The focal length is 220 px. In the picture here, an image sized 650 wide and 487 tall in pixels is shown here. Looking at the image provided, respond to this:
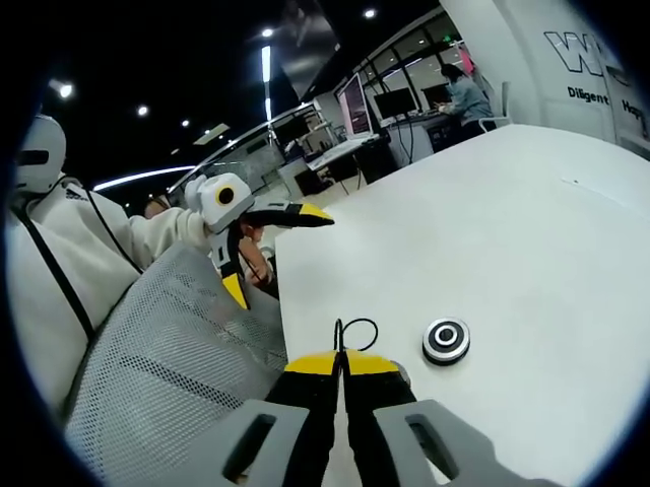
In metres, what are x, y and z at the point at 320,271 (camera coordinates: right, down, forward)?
(-0.022, 0.036, 0.352)

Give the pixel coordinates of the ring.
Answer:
(355, 330)

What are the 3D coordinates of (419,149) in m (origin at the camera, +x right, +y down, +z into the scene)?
(0.854, -0.993, 1.858)

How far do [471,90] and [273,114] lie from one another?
460.8 cm

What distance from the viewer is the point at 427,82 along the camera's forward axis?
107.97 inches

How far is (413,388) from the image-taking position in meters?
0.144

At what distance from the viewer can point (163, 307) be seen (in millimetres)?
174

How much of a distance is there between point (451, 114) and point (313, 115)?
3690mm

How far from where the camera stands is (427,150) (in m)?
1.797

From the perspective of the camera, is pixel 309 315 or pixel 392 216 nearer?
pixel 309 315

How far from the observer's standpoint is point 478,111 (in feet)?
4.216

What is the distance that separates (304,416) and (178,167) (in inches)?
227.36

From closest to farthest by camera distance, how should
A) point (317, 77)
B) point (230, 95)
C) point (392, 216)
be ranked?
point (392, 216)
point (317, 77)
point (230, 95)

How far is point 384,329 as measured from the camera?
0.210m

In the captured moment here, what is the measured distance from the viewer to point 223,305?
0.814ft

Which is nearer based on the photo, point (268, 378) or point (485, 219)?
point (268, 378)

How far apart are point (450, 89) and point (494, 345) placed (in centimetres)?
227.7

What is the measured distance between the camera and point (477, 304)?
0.576 feet
